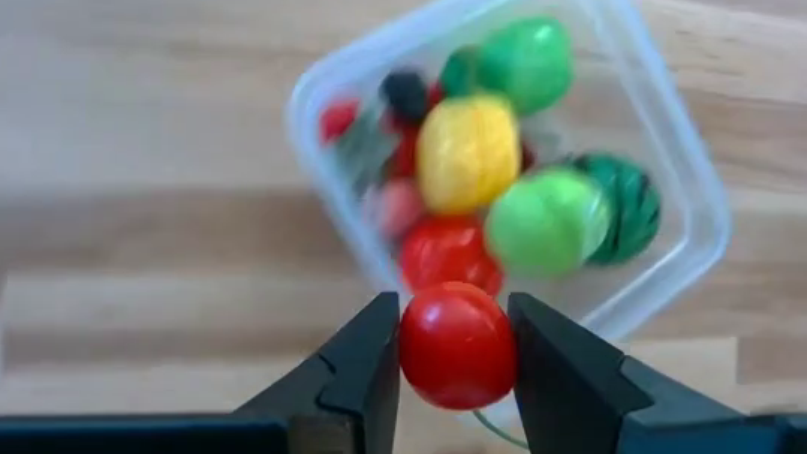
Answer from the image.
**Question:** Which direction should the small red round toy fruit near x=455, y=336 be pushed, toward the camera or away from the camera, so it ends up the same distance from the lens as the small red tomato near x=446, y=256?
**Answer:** Away from the camera

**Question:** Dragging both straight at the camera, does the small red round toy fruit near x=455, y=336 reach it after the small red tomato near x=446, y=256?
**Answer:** No

